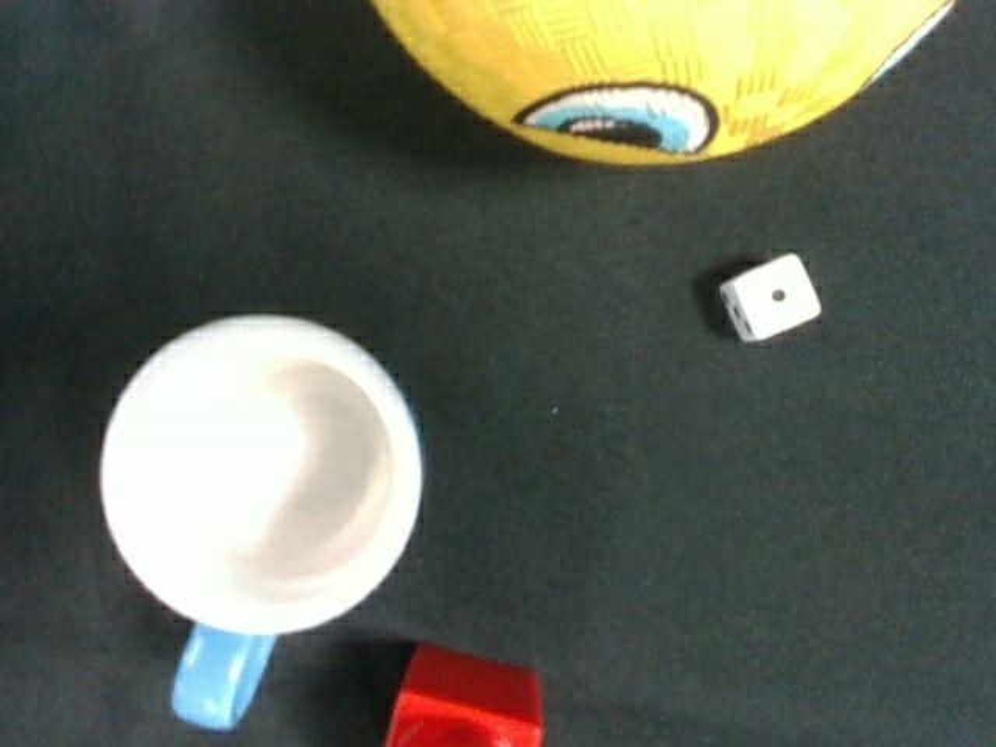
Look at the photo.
The small red block is at a depth of 0.203m.
The physical width of the blue-handled white cup comes out to 0.061m.
The 3D distance between the small red block near (467, 704) and the blue-handled white cup near (260, 475) comes to 0.072m.
